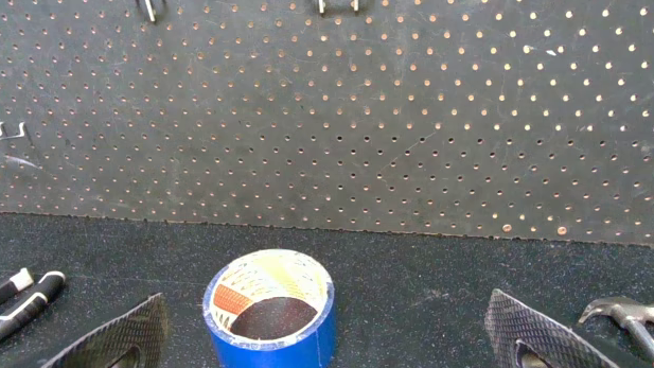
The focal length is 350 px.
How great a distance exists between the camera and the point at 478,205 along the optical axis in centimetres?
33.7

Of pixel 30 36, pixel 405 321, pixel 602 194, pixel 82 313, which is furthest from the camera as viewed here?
pixel 30 36

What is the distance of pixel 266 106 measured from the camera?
1.080 ft

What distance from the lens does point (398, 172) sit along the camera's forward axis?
33.6 centimetres

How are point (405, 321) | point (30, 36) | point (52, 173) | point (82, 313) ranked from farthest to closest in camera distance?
point (52, 173) > point (30, 36) > point (82, 313) > point (405, 321)

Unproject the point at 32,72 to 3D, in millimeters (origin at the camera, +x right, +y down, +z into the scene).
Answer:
(-299, -113, 353)

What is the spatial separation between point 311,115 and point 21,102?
31.3cm

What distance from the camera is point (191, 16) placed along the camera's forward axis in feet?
1.005

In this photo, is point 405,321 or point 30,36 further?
point 30,36

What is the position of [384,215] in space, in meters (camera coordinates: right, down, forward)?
(0.059, 0.033, 0.359)

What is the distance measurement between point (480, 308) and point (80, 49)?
0.434 meters

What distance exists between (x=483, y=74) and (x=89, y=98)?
1.245 feet

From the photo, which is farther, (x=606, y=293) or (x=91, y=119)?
(x=91, y=119)

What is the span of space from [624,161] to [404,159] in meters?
0.188

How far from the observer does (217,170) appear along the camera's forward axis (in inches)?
14.44

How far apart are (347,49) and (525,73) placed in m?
0.147

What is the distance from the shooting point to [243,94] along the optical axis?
32.9 centimetres

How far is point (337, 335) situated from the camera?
261 millimetres

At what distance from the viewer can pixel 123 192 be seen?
398mm

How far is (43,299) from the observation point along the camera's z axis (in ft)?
0.993

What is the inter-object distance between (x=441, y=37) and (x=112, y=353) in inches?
11.60

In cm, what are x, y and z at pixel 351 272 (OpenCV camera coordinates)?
(2.3, 8.2, 32.0)

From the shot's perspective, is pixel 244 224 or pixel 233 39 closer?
pixel 233 39
